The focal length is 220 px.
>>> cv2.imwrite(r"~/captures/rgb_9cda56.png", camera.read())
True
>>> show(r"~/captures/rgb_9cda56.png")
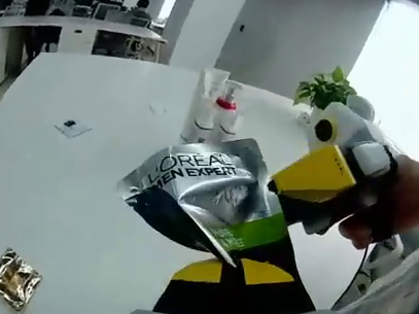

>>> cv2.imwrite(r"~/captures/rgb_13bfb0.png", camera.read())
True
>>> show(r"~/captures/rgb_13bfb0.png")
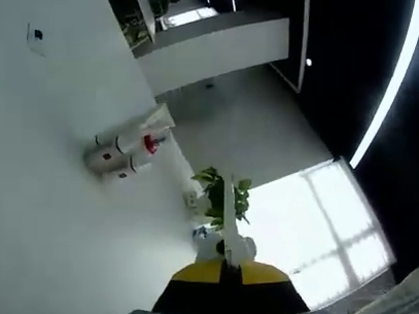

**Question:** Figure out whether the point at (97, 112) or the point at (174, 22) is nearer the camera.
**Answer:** The point at (97, 112)

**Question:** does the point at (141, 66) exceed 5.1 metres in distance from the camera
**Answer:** No

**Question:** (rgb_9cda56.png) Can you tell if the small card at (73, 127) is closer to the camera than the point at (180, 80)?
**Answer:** Yes

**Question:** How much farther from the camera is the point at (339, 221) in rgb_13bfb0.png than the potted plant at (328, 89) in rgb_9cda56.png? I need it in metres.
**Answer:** 1.303 metres

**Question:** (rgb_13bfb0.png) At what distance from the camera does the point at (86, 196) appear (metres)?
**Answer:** 0.340 metres

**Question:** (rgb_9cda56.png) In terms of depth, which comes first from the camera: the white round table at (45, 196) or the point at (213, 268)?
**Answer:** The point at (213, 268)

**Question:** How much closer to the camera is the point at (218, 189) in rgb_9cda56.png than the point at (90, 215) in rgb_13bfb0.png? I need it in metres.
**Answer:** 0.209 metres

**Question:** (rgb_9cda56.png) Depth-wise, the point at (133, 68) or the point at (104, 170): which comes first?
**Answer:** The point at (104, 170)

